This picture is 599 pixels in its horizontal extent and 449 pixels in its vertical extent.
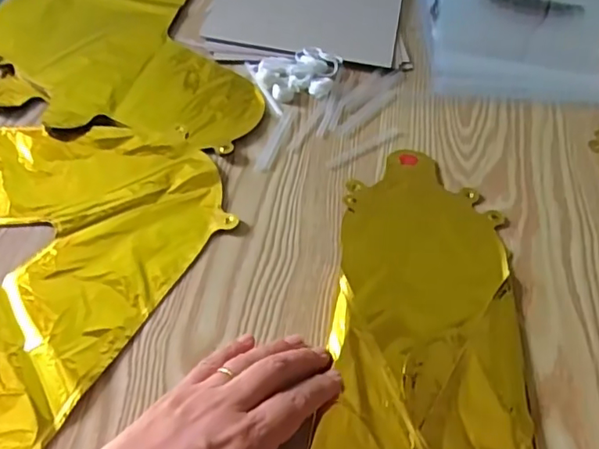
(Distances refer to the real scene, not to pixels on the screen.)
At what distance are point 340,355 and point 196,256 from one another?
127mm

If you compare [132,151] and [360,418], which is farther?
[132,151]

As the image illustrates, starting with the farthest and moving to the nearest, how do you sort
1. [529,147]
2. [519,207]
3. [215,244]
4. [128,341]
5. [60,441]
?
[529,147]
[519,207]
[215,244]
[128,341]
[60,441]

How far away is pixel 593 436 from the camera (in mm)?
337

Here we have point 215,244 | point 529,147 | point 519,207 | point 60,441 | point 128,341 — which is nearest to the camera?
point 60,441

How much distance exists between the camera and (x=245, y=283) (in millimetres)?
394

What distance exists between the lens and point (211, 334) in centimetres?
36.7

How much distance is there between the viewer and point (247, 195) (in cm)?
44.6

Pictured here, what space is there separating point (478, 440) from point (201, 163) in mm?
287

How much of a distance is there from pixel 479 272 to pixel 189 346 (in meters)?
0.208

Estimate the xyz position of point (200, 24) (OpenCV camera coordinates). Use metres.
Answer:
(-0.104, -0.209, 0.593)

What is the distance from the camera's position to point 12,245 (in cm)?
40.3

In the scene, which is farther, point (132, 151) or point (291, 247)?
point (132, 151)

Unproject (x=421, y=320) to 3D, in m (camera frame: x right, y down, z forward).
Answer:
(0.081, 0.064, 0.376)

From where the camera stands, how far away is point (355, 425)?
0.330 metres

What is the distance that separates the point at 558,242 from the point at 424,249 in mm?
109

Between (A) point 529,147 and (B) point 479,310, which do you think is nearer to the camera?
(B) point 479,310

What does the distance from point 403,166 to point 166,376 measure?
25.5 centimetres

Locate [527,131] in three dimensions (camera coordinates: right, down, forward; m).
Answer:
(0.209, -0.085, 0.518)

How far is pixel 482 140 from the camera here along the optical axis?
506mm

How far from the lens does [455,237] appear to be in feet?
1.397

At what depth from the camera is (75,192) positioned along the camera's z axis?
1.438 feet

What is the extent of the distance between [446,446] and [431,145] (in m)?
0.263
